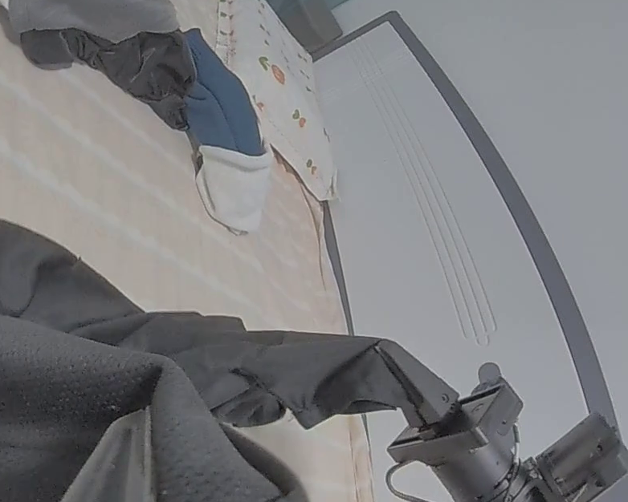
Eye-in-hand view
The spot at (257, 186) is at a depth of 590 mm.
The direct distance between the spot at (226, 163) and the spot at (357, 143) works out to 675 mm.
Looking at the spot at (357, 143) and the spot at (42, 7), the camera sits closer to the spot at (42, 7).
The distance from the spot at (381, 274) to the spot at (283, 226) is 259 mm.
